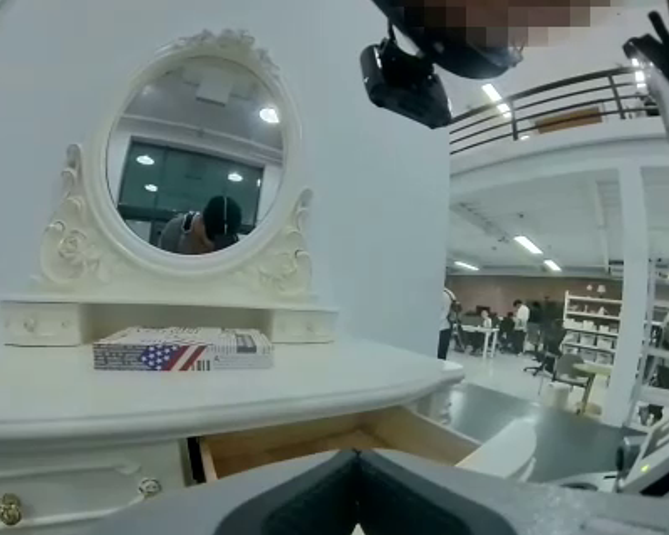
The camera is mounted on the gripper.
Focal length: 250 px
Operator: Please give distance of the point at 540,208 from the drawer at 304,443. Roughly is fine.
Robot: 4472 mm
Operator: Which one's nearer, the point at 540,208 or the drawer at 304,443?
Robot: the drawer at 304,443
Operator: How far do you reckon the point at 210,183 is from the point at 525,240? Roughly is fine.
Robot: 5190 mm
Operator: how far away is the point at 525,240 from the camera in this shot
Roughly is fine.
Robot: 4093 mm
Operator: Say the depth of the point at 210,183. Roughly is fine.
Robot: 641 mm
Operator: What depth would a depth sensor at the camera report for the point at 386,495? Roughly is fine.
Robot: 59 mm
Operator: Depth of the point at 213,290 from the viewer? Roughly is fine.
Robot: 577 mm
Operator: From the viewpoint of this shot, is the point at 420,502 under 29 mm away? Reply YES or NO.
Robot: NO
